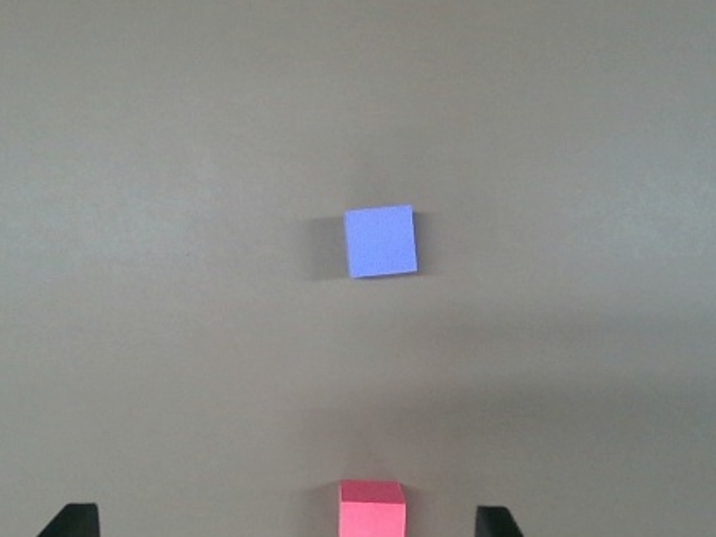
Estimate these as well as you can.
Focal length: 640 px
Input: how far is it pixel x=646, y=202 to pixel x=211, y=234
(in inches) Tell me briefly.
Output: It's about 17.2 in.
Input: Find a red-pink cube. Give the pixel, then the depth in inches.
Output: x=371, y=523, 23.2 in
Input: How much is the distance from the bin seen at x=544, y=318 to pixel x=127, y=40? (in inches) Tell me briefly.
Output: I can't tell, because I don't see any bin.
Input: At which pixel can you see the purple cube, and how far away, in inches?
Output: x=383, y=242, 22.9 in
